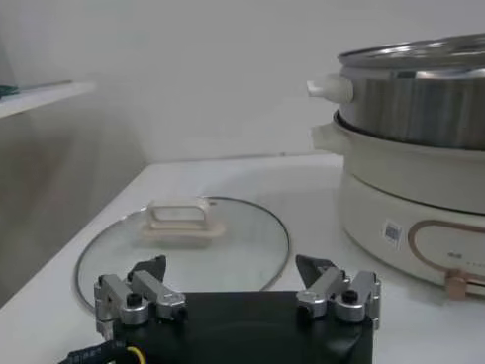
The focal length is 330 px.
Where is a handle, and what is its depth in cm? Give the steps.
Position in the image: (332, 89)
Opposite edges: (307, 89), (352, 89)
Span in pixels = 352 − 307 = 45 px
True span ≈ 4.8 cm
Distance from the camera = focal length × true span / span in pixels = 330 × 4.8 / 45 = 35.2 cm
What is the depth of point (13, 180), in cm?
87.4
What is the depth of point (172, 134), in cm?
75.9
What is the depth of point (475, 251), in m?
0.28
